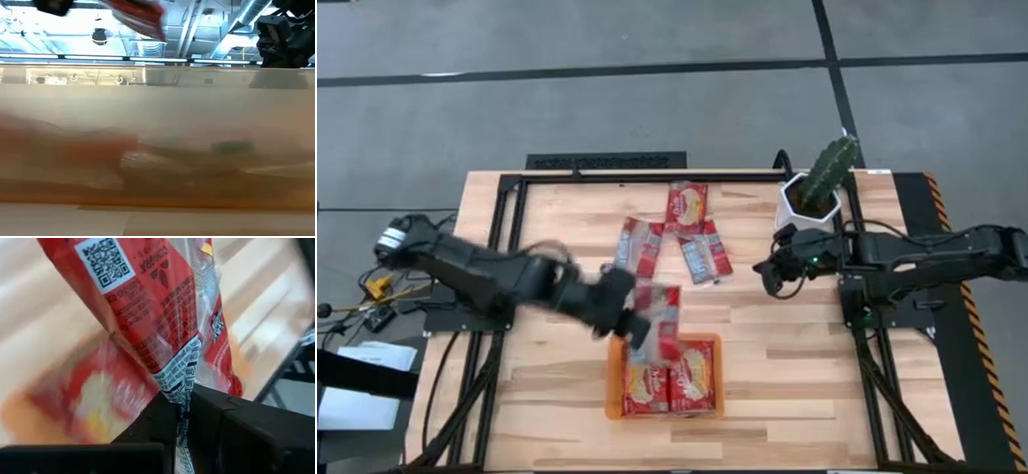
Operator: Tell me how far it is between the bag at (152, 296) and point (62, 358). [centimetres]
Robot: 22 centimeters.
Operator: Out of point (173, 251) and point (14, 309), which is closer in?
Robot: Point (173, 251).
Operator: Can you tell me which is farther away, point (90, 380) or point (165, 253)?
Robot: Point (90, 380).
